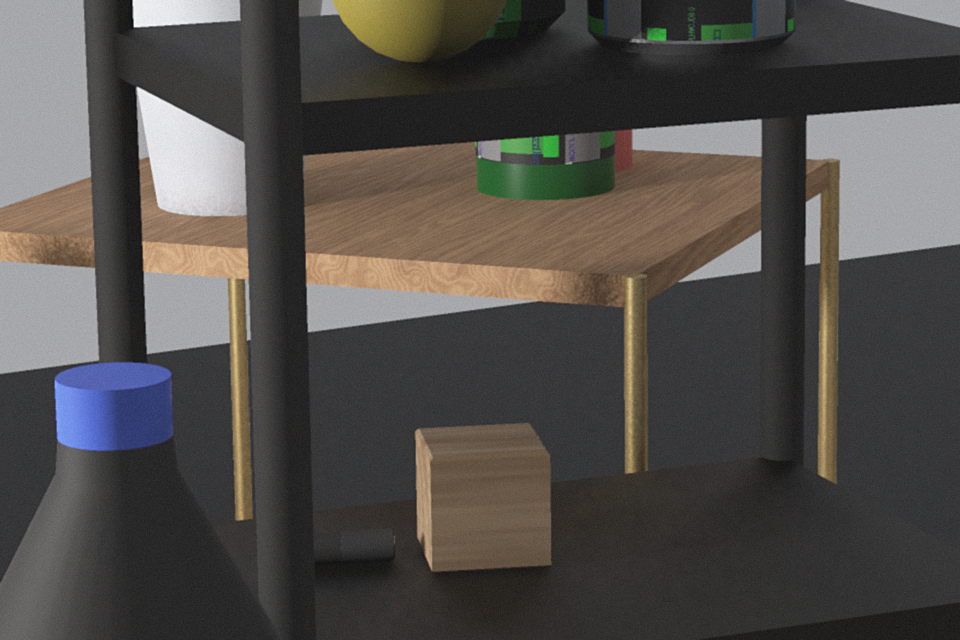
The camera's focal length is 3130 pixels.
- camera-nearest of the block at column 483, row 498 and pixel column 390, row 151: The block at column 483, row 498.
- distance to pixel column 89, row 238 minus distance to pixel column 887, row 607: 254 mm.
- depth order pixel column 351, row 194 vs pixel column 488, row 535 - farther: Pixel column 351, row 194.
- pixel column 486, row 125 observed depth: 907 mm.
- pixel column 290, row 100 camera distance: 876 mm.
